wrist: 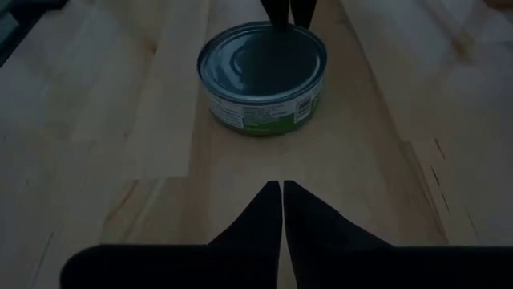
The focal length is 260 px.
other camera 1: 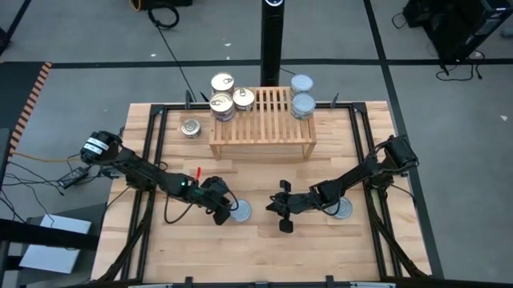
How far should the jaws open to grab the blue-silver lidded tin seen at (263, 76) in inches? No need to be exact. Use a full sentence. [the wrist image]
The span of the blue-silver lidded tin seen at (263, 76) from edge to edge is 3 inches.

